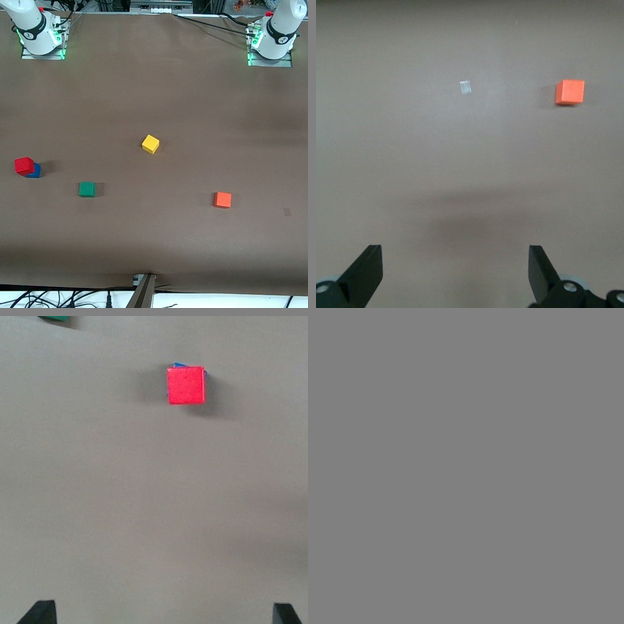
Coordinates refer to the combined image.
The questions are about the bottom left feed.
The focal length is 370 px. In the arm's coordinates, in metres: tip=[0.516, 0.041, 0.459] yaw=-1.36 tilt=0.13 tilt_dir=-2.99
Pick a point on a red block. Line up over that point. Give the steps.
Red block: pixel (185, 386)
Spot straight below the gripper: (186, 445)
Offset right in the image ≈ 0.003 m
Offset up in the image ≈ 0.096 m
Image right, in the arm's axes = (cos(yaw), sin(yaw)) = (cos(-1.36), sin(-1.36)) = (0.209, -0.978)
Image up, in the arm's axes = (-sin(yaw), cos(yaw)) = (0.978, 0.209)
Move = offset right × image right + offset up × image up = 0.003 × (0.209, -0.978) + 0.096 × (0.978, 0.209) = (0.095, 0.017) m
New position = tip + move = (0.516, 0.041) + (0.095, 0.017) = (0.611, 0.058) m
Length of the move = √(0.095² + 0.017²) = 0.097 m
Lined up already (within 0.02 m)? 0.097 ≥ 0.02, so no
